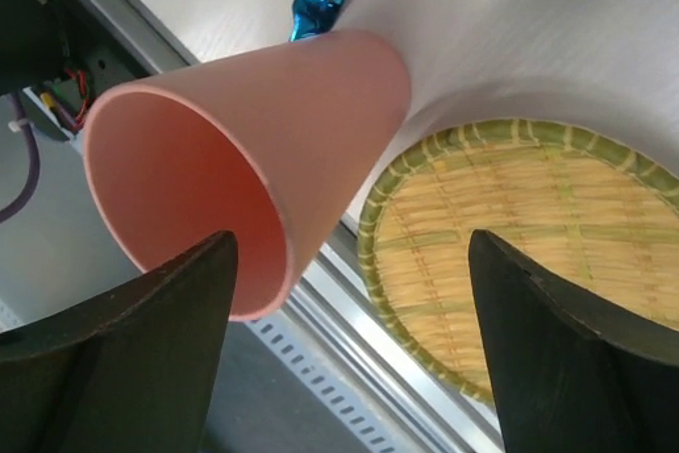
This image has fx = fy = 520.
How far does the fork sit to either side of the jaws? Roughly is fine.
Answer:
2 centimeters left
I need the approach-axis distance from the fingertips to the fork. Roughly is fine.
Answer:
14 centimeters
